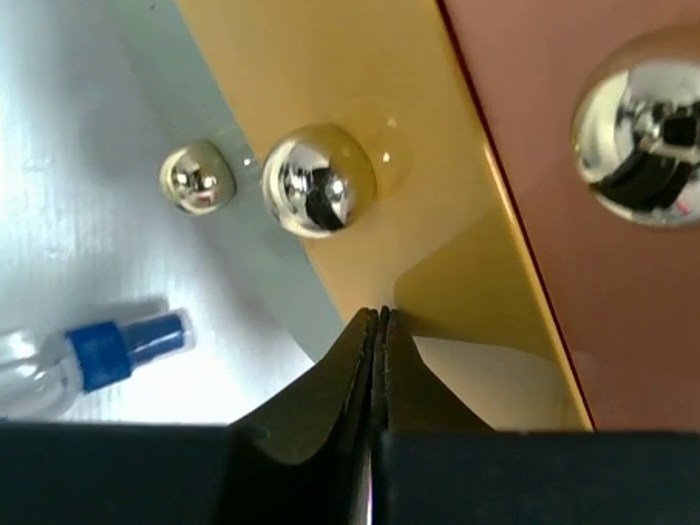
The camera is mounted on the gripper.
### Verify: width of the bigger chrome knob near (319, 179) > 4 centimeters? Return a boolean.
False

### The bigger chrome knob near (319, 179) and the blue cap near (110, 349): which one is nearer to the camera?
That would be the bigger chrome knob.

